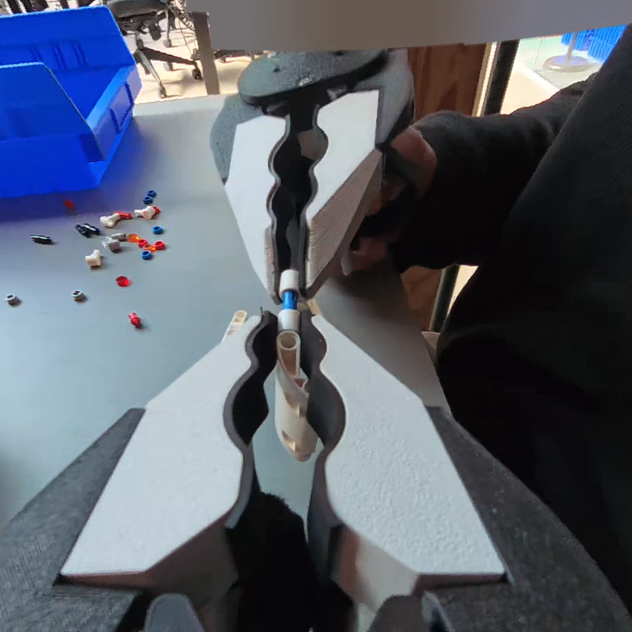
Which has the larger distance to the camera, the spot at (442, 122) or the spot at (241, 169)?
the spot at (442, 122)
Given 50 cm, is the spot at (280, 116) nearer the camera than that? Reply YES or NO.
YES
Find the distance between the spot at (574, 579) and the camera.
approx. 6.1 cm
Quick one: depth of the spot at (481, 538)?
approx. 6.7 cm
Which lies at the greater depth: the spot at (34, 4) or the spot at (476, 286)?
the spot at (34, 4)
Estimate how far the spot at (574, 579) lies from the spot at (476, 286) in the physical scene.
approx. 25.7 cm
